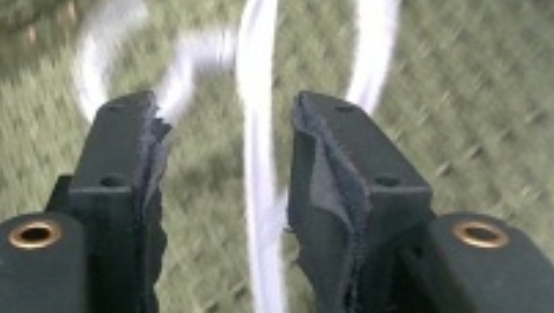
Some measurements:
### Please identify which of the spot at <58, 26> and the spot at <434, 278> is nearest the camera.
The spot at <434, 278> is nearer the lens.

### I want to know how far the spot at <305, 149> is from the spot at <434, 278>. Answer in meters. Round it.
~0.05 meters

### Please determine how far apart the spot at <58, 26> and the spot at <418, 133> are. Answer in meters. Round it.
Somewhere around 0.19 meters.

### How far back from the lens is the spot at <305, 149>? Answer in meters. Round it.
Roughly 0.12 meters.

